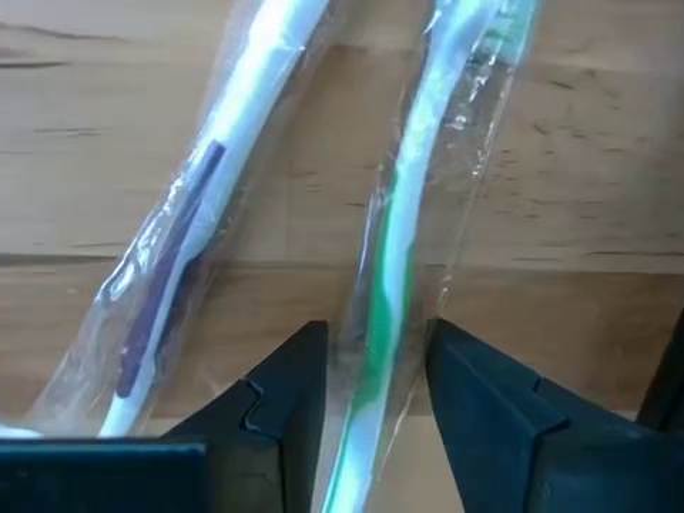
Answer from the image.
Q1. please estimate depth for pixel (47, 101)
I need it in centimetres. Number only.
A1. 8.3

Q2. Range to pixel (366, 161) in centimetres? Number only.
A2. 9.4

Q3. Is pixel (442, 488) farther from the camera than the green-handled toothbrush @ (422, 171)?
A3. Yes.

